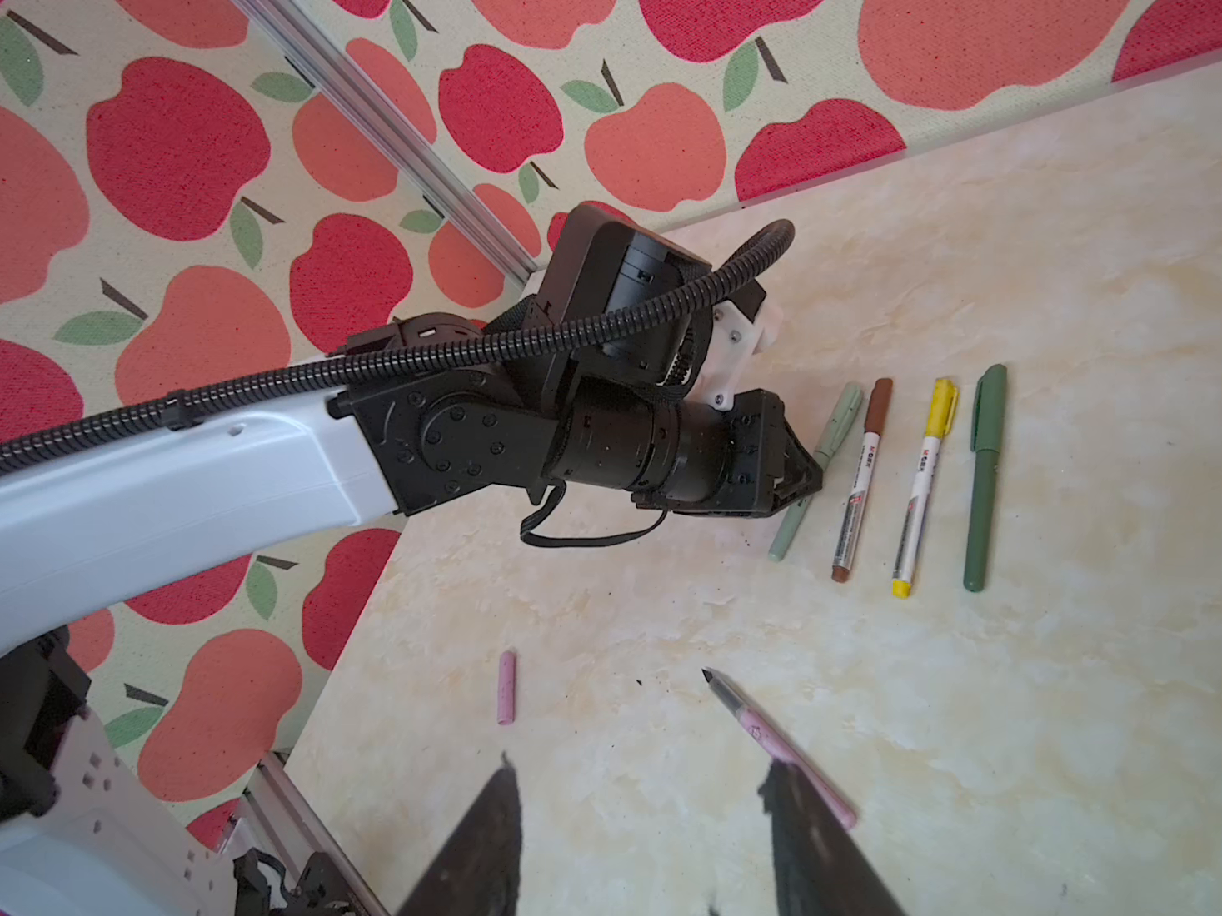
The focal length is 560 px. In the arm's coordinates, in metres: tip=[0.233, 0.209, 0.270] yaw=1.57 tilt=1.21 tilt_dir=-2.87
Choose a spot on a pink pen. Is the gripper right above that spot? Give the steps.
Pink pen: at (755, 729)
Going straight down, the gripper lands at: (957, 879)
Gap right in the picture ≈ -0.089 m
Gap up in the picture ≈ 0.075 m
Picture right, in the arm's axes = (cos(yaw), sin(yaw)) = (cos(1.57), sin(1.57)) = (0.001, 1.000)
Picture up, in the arm's axes = (-sin(yaw), cos(yaw)) = (-1.000, 0.001)
Move = gap right × picture right + gap up × picture up = -0.089 × (0.001, 1.000) + 0.075 × (-1.000, 0.001) = (-0.075, -0.089) m
New position = tip + move = (0.233, 0.209) + (-0.075, -0.089) = (0.158, 0.120) m
Distance to move = √((-0.075)² + (-0.089)²) = 0.116 m
Lined up (within 0.02 m)? 0.116 ≥ 0.02, so no
